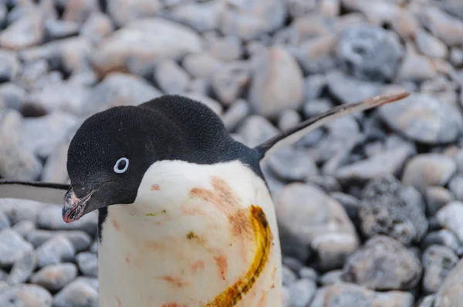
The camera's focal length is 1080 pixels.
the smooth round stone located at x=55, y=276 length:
44mm
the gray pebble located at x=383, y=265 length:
72mm
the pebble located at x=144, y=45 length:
139mm
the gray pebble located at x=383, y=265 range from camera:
1012mm
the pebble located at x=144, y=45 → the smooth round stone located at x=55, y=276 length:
455mm
